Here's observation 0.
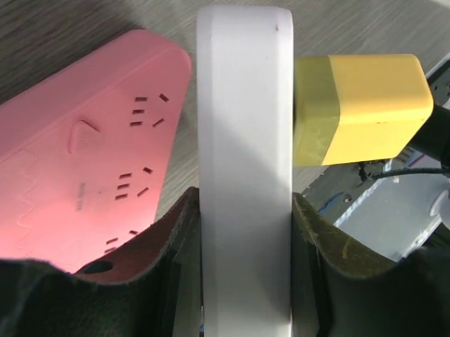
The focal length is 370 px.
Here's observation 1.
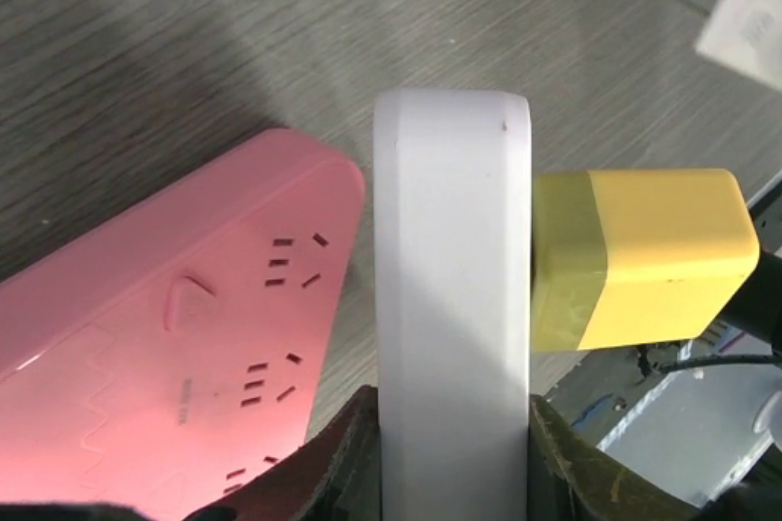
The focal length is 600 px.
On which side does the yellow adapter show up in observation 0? Right.
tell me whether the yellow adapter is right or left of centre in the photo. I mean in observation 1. Right.
